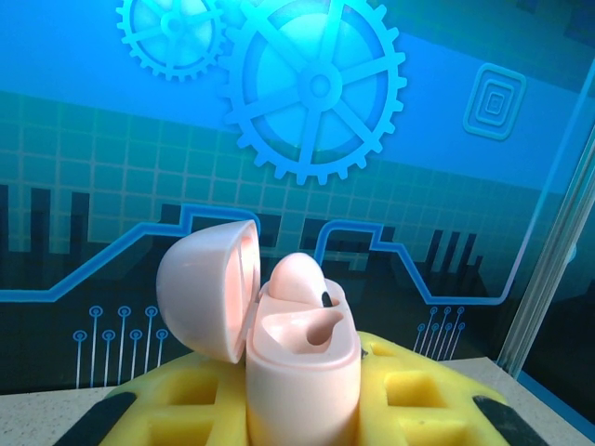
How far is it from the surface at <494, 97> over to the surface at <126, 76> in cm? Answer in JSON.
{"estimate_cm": 58.1}
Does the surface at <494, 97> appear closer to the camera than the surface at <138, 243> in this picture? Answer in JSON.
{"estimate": false}
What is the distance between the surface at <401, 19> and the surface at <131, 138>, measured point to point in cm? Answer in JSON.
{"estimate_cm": 41.8}
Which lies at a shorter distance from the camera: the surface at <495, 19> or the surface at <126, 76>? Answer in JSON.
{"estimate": "surface at <126, 76>"}
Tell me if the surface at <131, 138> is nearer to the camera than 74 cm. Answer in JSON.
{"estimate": true}
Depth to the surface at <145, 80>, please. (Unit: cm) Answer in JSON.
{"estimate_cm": 44.5}
